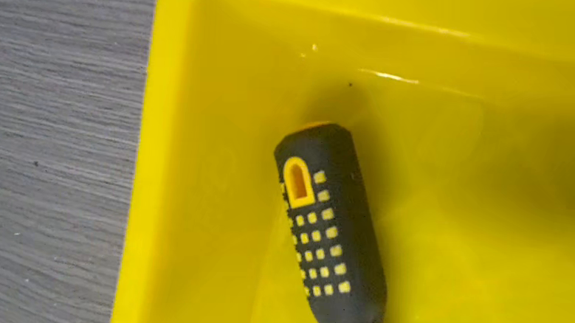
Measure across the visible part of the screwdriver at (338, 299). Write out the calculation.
Physical size ≈ 2.5 cm
Endpoints: (309, 306), (385, 289)
Apparent size = √((385 - 309)² + (306 - 289)²) = 78 px
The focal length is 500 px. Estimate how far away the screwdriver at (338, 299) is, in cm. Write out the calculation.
Distance from the camera = focal length · physical size / apparent size = 500 · 2.5 / 78 = 16.0 cm
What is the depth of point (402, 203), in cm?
17.4
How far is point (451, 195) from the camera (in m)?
0.169
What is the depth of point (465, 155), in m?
0.167
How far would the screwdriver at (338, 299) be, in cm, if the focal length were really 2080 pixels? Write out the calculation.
Distance from the camera = focal length · physical size / apparent size = 2080 · 2.5 / 78 = 66.7 cm
